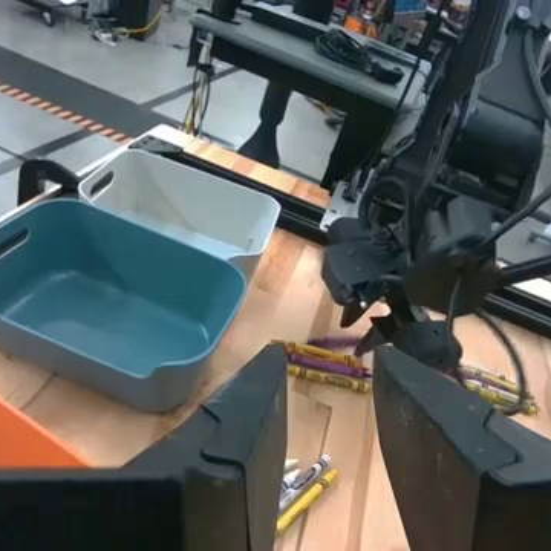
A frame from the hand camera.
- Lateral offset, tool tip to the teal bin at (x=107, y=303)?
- From here, 18.5 cm to the left.
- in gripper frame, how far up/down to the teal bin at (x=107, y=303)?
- It's 12.9 cm down.
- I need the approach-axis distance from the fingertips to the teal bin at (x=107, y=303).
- 34.5 cm in the pointing direction.
